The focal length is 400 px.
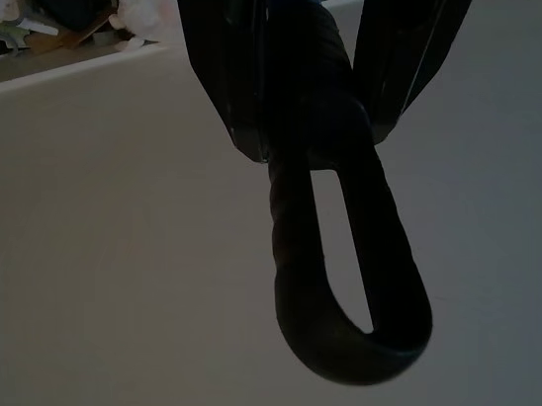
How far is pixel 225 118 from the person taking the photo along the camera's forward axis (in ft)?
0.27

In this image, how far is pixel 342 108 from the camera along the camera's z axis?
0.251ft

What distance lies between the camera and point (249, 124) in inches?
3.19

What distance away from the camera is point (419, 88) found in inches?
3.09

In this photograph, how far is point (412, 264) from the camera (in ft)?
0.23

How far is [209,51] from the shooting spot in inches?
2.71

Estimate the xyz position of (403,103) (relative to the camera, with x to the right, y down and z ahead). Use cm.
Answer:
(2.7, -2.0, 8.1)

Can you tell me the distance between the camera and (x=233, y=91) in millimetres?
74

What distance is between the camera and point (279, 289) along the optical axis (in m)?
0.07

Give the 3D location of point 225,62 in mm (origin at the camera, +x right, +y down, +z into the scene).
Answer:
(-8, -25, 69)

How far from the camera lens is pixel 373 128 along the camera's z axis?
85 mm
